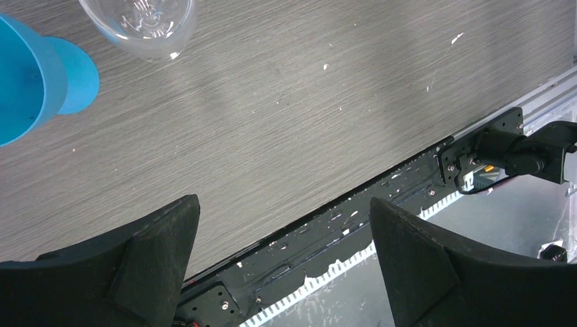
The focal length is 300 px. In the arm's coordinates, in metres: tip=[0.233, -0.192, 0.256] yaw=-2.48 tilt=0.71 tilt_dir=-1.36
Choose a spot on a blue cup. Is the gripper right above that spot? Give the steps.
Blue cup: pixel (49, 71)
Where the gripper would land: (217, 134)
Error right in the picture: about -0.116 m
Error up in the picture: about 0.065 m
Picture right, in the arm's axes = (cos(yaw), sin(yaw)) = (cos(-2.48), sin(-2.48)) = (-0.789, -0.614)
Picture up, in the arm's axes = (-sin(yaw), cos(yaw)) = (0.614, -0.789)
Move = error right * picture right + error up * picture up = -0.116 * (-0.789, -0.614) + 0.065 * (0.614, -0.789) = (0.131, 0.020) m
New position = tip + move = (0.233, -0.192) + (0.131, 0.020) = (0.364, -0.172) m
Length of the move = sqrt(0.131^2 + 0.020^2) = 0.133 m
Lined up (within 0.02 m)? 0.133 >= 0.02, so no
